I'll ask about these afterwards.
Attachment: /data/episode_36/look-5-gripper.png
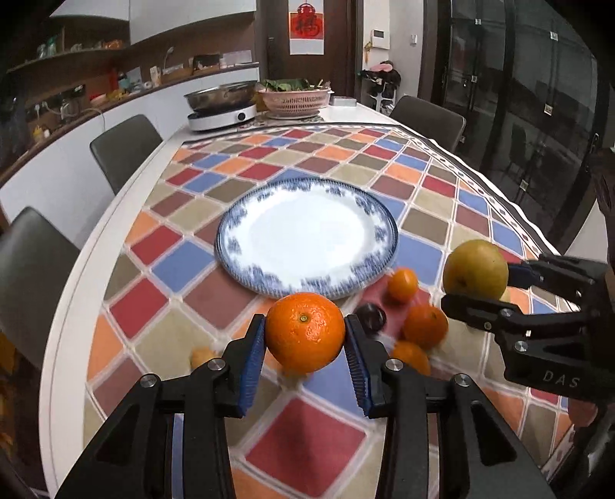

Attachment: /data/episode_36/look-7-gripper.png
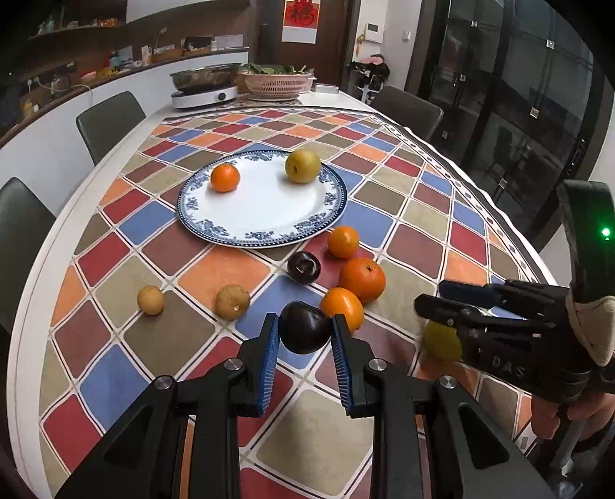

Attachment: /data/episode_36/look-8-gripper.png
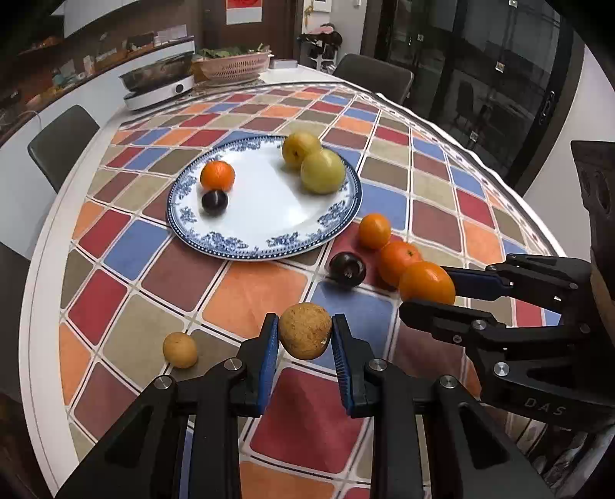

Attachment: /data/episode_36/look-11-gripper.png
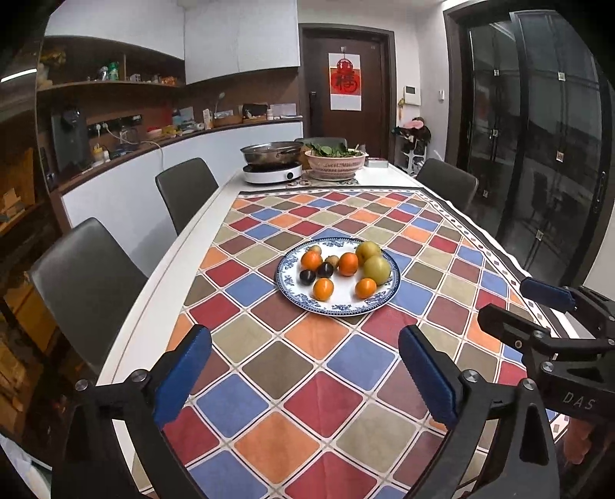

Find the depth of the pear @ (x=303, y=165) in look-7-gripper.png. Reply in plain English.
I'd estimate 28.7 centimetres.
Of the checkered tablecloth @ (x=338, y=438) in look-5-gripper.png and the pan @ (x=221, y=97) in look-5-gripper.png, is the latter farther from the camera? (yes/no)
yes
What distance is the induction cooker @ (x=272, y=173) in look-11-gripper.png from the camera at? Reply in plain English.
The induction cooker @ (x=272, y=173) in look-11-gripper.png sits about 84.6 centimetres away.
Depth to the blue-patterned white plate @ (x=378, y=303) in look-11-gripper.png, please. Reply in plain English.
The blue-patterned white plate @ (x=378, y=303) in look-11-gripper.png sits about 34.2 centimetres away.
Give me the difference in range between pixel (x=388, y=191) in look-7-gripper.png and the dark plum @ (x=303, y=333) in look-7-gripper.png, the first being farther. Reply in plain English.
Roughly 22.7 centimetres farther from the camera.
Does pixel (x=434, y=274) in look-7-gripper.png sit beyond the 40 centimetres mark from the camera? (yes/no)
no
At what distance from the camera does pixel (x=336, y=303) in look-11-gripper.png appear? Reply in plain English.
Estimated at 36.1 centimetres.
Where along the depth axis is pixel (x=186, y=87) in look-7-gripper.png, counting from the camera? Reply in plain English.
Close to 56.1 centimetres.
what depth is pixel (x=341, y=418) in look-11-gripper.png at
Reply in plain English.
Roughly 21.6 centimetres.
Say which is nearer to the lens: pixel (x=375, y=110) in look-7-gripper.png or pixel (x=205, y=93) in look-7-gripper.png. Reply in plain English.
I'd say pixel (x=205, y=93) in look-7-gripper.png.
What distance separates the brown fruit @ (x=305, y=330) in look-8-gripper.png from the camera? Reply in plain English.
That's 10.6 centimetres.
